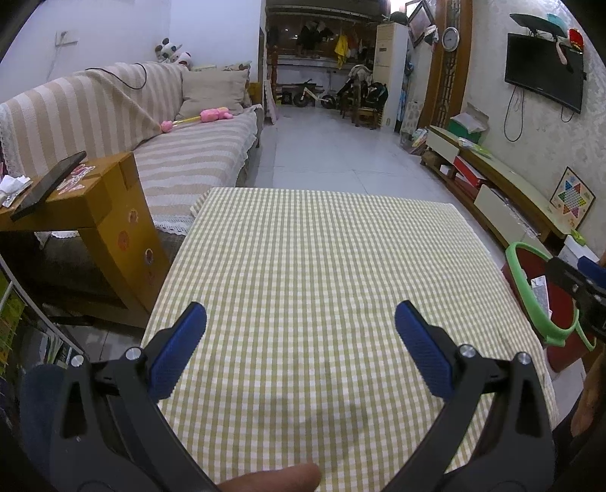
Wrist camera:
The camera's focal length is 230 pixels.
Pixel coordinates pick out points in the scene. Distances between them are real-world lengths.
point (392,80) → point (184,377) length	350.5 centimetres
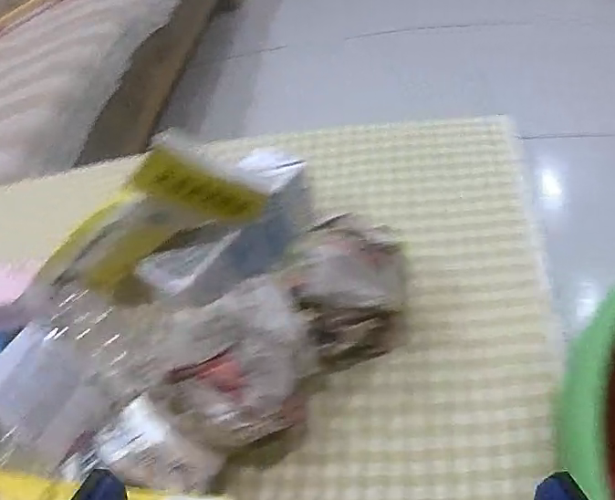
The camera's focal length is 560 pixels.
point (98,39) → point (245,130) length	46.3 centimetres
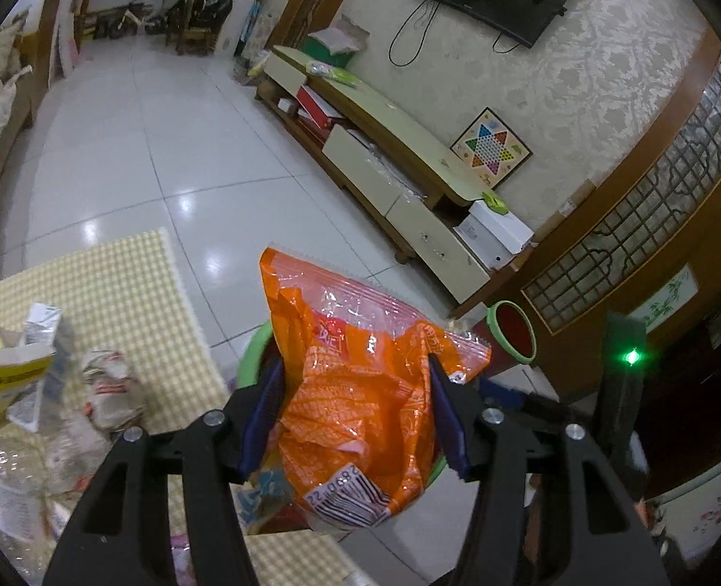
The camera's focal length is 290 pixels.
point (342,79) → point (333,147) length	40.0 centimetres
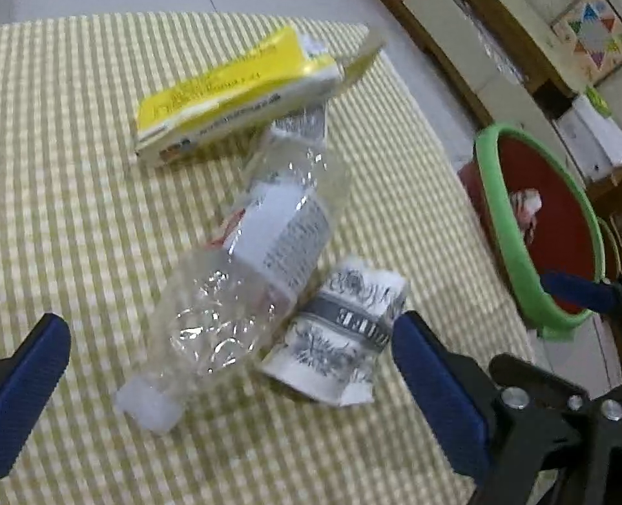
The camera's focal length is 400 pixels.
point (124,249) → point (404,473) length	20.5 centimetres
